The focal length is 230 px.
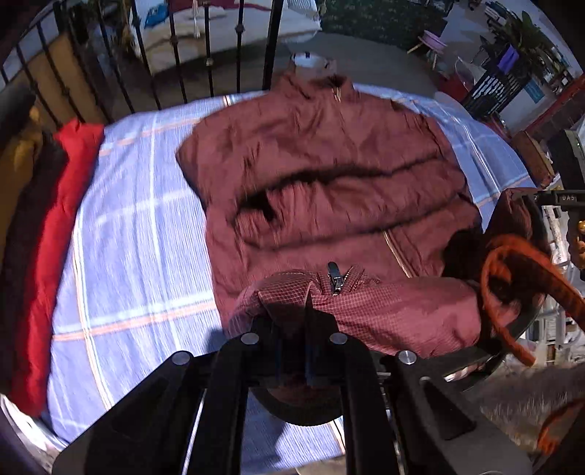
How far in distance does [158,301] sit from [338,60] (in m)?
1.821

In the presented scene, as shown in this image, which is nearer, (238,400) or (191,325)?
(238,400)

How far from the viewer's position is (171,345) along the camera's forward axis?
259 mm

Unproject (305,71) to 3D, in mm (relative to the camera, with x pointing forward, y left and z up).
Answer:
(950, -69, 875)

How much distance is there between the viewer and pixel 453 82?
1.294 meters

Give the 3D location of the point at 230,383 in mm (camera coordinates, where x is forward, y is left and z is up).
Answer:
(54, 18, -43)

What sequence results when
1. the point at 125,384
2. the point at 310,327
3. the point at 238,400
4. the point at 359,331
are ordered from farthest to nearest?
the point at 125,384 > the point at 359,331 > the point at 310,327 > the point at 238,400

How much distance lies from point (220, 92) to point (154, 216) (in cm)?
109.0

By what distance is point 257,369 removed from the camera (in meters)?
0.067

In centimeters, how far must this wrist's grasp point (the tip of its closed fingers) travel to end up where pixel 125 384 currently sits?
33.5

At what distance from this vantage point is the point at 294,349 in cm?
8.3

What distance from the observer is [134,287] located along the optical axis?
0.914ft

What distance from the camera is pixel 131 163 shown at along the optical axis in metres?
0.341

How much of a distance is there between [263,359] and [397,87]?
1881mm

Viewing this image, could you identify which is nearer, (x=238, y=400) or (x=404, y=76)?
(x=238, y=400)

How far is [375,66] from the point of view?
1350 millimetres

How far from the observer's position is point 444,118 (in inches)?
17.12

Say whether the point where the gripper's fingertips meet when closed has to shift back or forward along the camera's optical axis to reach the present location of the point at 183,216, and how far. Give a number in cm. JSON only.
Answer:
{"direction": "forward", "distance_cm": 18.7}

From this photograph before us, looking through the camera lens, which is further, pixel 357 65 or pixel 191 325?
pixel 357 65

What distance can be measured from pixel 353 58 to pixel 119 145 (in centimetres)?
180.5

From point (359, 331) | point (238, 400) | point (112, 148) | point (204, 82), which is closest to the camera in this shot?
point (238, 400)

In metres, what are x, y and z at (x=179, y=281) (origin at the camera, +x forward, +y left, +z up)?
(0.289, 0.161, -0.063)

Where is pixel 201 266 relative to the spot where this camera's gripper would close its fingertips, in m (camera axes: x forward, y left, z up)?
(0.167, 0.128, -0.006)

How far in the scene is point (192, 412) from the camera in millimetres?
52

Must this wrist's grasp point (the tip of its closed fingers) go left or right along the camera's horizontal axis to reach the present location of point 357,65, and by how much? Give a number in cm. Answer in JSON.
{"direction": "right", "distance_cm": 49.2}

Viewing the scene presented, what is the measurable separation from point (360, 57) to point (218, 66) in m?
1.152

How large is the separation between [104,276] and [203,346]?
0.691 feet
